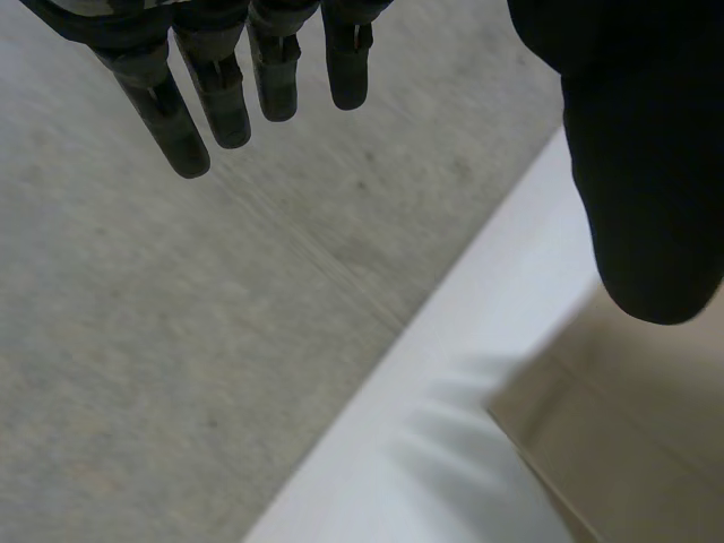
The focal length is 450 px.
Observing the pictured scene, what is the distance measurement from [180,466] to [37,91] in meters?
0.415

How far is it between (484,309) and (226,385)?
0.278 metres

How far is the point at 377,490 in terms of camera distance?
0.928 ft

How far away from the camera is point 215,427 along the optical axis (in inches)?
17.86

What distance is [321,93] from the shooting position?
0.542 m

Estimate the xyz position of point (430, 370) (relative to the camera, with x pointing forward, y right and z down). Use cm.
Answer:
(35.6, 5.4, 7.6)

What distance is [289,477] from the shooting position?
18.20 inches

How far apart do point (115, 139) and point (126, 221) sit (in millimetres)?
91

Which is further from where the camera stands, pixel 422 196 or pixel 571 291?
pixel 422 196

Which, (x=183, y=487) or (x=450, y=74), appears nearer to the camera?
(x=183, y=487)

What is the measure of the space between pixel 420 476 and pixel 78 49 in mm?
544

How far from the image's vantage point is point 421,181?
558 mm

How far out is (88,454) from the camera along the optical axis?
16.61 inches

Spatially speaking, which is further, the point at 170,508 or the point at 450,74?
the point at 450,74

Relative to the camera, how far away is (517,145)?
60.4cm

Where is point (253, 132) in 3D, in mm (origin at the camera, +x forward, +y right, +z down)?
(512, -126, -165)

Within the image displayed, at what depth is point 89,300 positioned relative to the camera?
44.2cm

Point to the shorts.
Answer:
[634,430]
